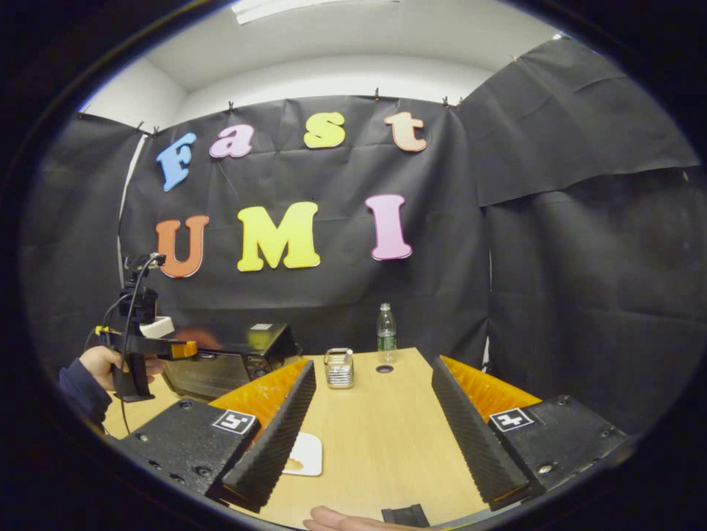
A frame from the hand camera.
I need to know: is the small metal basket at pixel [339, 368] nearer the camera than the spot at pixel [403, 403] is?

no

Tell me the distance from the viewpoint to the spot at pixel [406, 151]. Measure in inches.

39.5in

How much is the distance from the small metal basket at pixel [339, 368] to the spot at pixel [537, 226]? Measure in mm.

822mm

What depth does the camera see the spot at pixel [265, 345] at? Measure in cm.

45.5cm

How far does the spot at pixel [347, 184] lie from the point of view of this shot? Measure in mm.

999mm

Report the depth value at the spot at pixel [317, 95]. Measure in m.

1.051m

